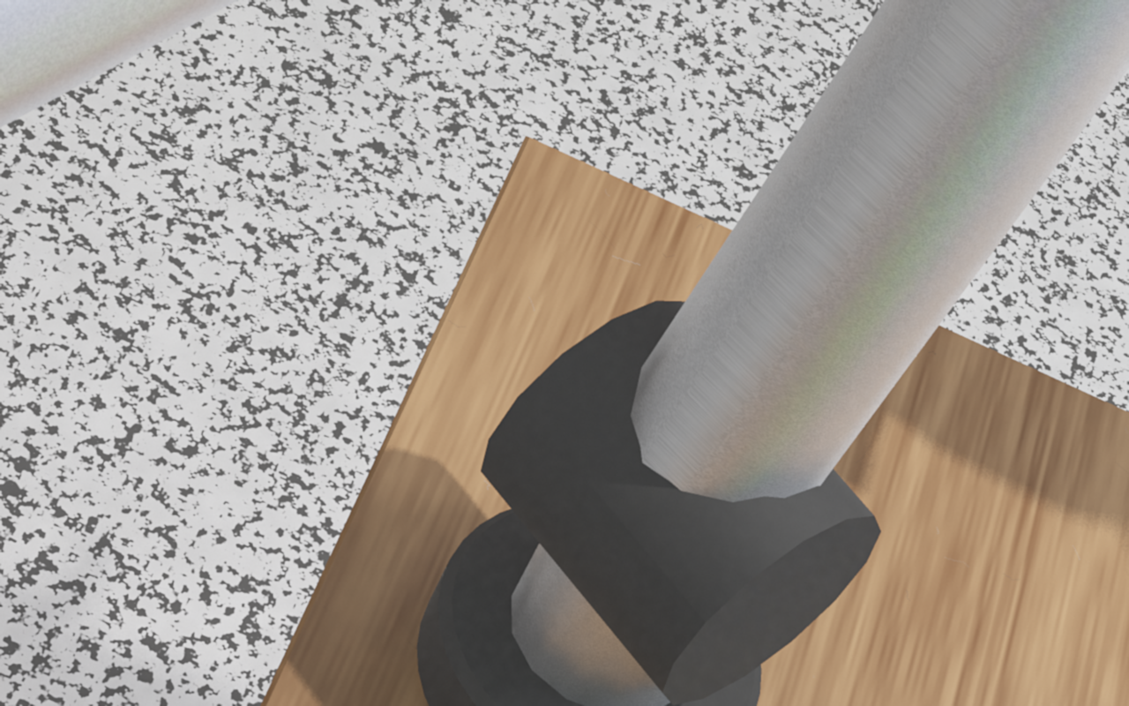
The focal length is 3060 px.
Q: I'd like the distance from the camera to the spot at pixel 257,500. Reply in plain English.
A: In camera coordinates, the spot at pixel 257,500 has a depth of 211 cm.
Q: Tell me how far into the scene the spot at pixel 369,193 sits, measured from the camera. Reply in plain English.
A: The range from the camera to the spot at pixel 369,193 is 234 cm.
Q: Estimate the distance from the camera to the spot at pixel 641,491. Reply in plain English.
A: Seen from the camera, the spot at pixel 641,491 lies at a depth of 100 cm.
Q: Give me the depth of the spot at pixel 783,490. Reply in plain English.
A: The distance between the camera and the spot at pixel 783,490 comes out to 100 cm.
